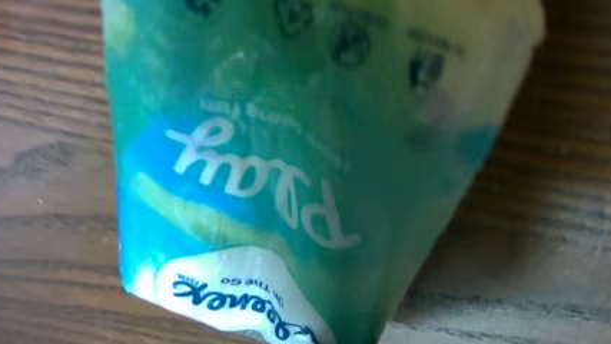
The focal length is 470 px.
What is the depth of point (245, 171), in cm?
6.5
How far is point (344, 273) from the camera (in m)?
0.072
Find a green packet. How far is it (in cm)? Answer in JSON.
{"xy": [316, 62], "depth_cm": 5.9}
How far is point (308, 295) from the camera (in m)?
0.074
